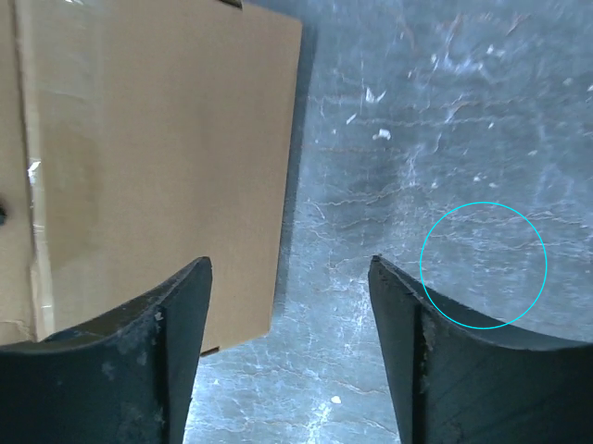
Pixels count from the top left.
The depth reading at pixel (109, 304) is 17 cm.
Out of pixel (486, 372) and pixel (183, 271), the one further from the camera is pixel (183, 271).
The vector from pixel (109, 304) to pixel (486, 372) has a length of 16 cm.
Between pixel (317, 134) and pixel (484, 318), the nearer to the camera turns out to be pixel (484, 318).
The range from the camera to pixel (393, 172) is 23 cm.
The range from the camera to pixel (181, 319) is 11 cm.
